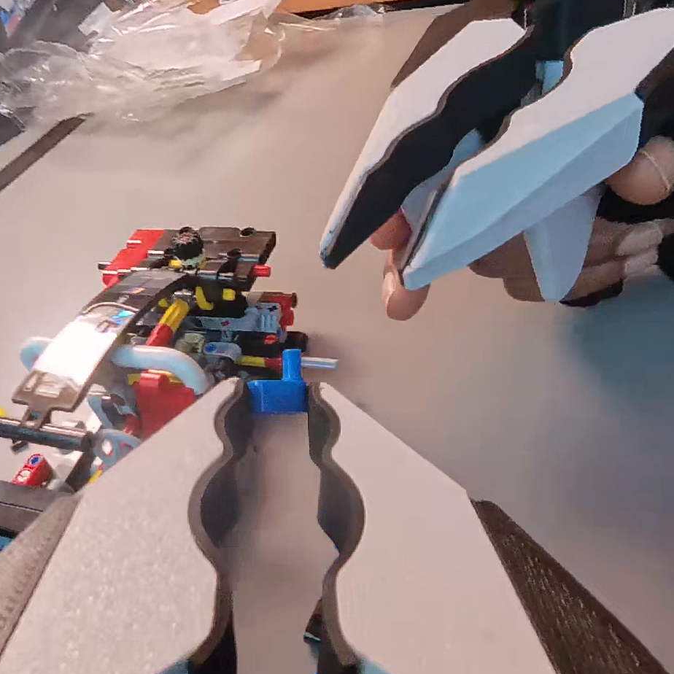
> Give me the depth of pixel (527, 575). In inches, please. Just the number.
3.2
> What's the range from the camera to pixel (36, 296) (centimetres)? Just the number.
35.5
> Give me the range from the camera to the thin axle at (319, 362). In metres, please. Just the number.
0.247
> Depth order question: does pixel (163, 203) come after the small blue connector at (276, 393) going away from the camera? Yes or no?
yes
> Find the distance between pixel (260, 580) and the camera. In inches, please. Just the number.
7.5
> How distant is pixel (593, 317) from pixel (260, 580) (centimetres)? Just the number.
18.0
